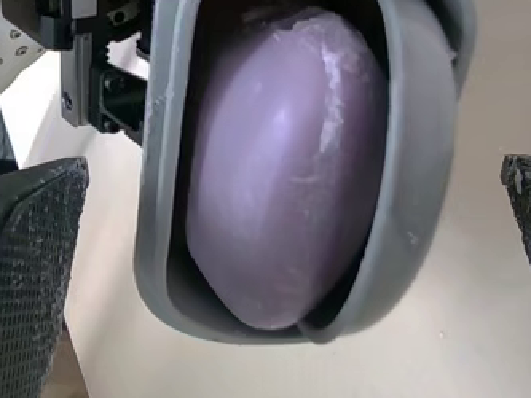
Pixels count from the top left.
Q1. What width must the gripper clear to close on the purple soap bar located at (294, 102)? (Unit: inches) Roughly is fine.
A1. 1

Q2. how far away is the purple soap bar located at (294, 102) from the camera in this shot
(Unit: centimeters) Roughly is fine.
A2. 7

